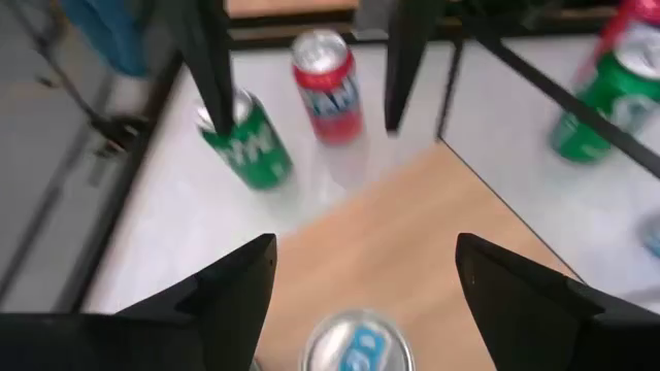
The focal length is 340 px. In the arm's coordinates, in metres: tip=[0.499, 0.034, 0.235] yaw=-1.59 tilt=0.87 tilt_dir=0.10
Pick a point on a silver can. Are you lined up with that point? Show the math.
Silver can: at (351, 345)
Where the gripper would land, going straight down: (381, 332)
Offset right in the picture: about -0.012 m
Offset up in the picture: about -0.024 m
Picture right, in the arm's axes = (cos(yaw), sin(yaw)) = (cos(-1.59), sin(-1.59)) = (-0.019, -1.000)
Picture up, in the arm's axes = (-sin(yaw), cos(yaw)) = (1.000, -0.019)
Move = offset right * picture right + offset up * picture up = -0.012 * (-0.019, -1.000) + (-0.024) * (1.000, -0.019) = (-0.024, 0.012) m
Target = tip + move = (0.499, 0.034) + (-0.024, 0.012) = (0.475, 0.046) m
Distance to move = sqrt((-0.024)^2 + 0.012^2) = 0.027 m
Lined up (within 0.02 m)? 0.027 >= 0.02, so no
